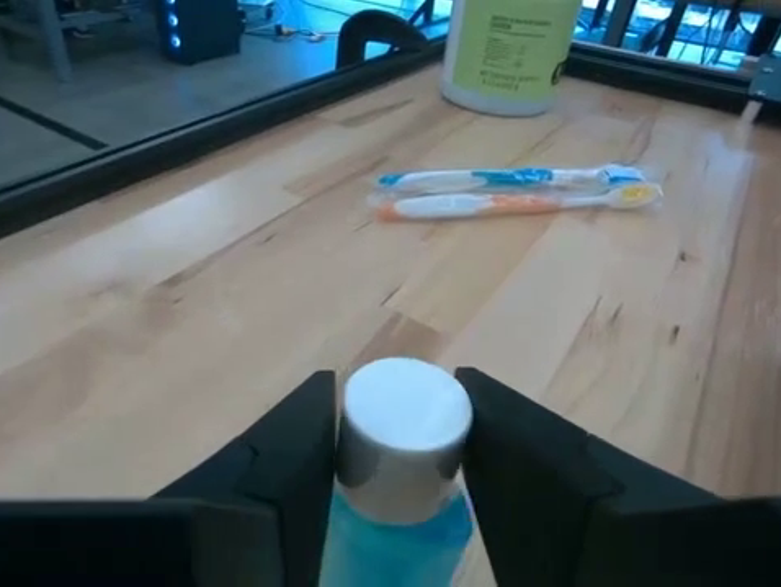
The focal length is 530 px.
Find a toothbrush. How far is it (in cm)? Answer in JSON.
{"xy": [451, 205], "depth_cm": 32.1}
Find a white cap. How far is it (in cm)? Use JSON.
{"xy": [407, 406], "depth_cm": 8.8}
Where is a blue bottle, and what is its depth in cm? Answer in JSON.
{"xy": [401, 515], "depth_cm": 9.0}
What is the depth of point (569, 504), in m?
0.062
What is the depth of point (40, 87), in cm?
292.5
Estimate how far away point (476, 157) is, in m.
0.396
